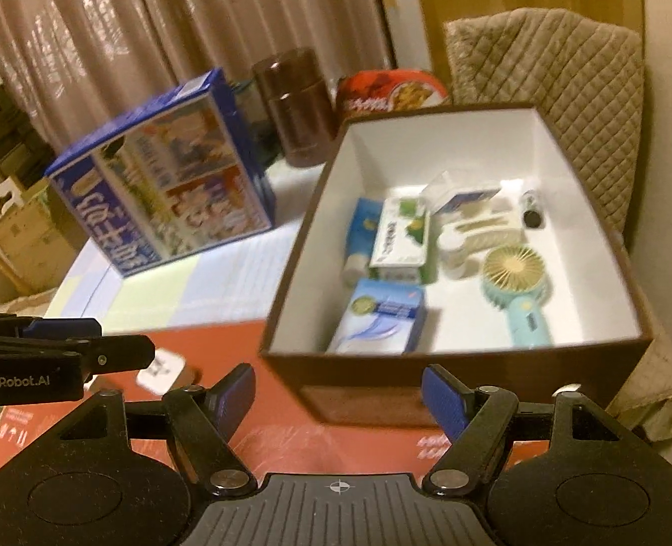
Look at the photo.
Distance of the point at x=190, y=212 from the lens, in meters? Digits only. 0.484
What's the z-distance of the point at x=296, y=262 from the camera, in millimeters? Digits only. 287
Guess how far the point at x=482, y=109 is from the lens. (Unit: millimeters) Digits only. 402
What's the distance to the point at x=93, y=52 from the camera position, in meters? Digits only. 1.211
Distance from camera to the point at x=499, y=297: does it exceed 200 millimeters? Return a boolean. True
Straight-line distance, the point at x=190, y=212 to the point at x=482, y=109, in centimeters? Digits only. 40.2
